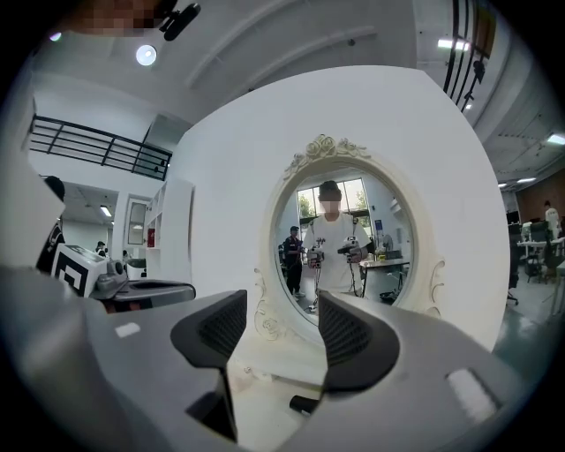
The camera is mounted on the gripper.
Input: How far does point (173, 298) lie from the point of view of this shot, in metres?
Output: 0.129m
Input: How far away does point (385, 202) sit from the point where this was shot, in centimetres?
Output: 33.4cm
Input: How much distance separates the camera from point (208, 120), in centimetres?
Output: 130.9cm
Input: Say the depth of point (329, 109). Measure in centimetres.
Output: 43.4cm
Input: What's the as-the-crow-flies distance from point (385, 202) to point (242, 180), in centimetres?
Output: 62.1cm
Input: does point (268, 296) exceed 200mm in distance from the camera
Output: Yes
